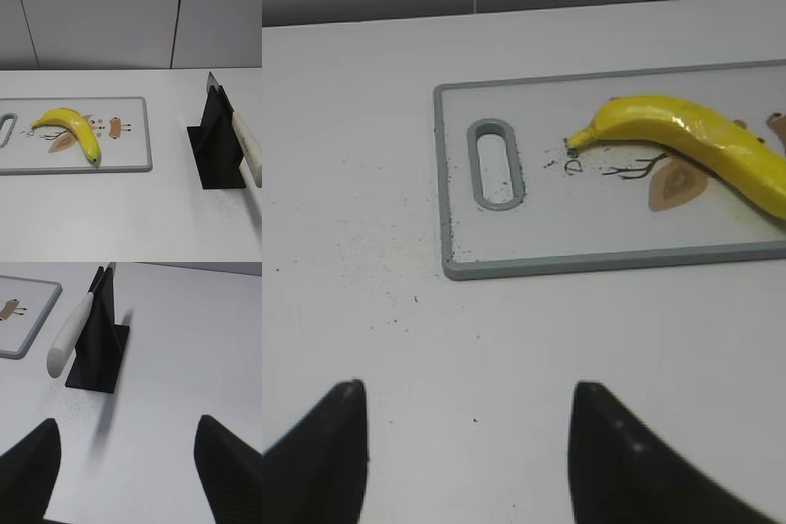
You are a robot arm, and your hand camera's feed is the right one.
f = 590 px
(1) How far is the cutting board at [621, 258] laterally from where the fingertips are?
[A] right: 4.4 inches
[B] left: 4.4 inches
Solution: [A]
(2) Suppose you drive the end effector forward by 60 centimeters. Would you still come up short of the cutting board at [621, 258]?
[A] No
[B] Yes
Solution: [A]
